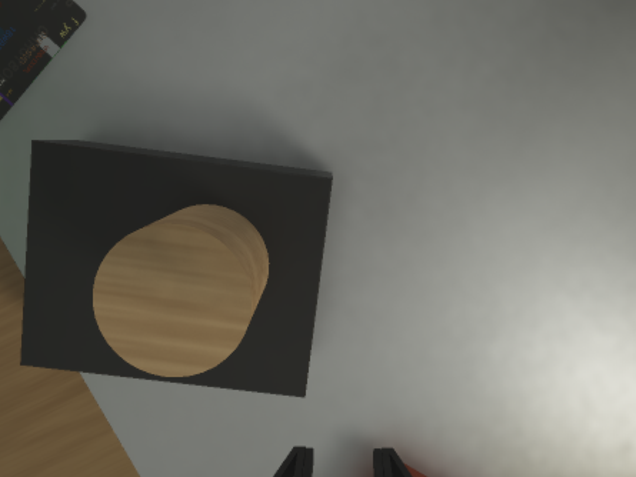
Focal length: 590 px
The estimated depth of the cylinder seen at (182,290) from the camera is 7.8 inches.
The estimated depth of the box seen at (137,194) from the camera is 9.9 inches.
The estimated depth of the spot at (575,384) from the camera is 12.4 inches.
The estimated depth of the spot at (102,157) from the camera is 9.9 inches.
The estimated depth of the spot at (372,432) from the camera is 12.6 inches.
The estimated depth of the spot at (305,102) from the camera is 11.5 inches.
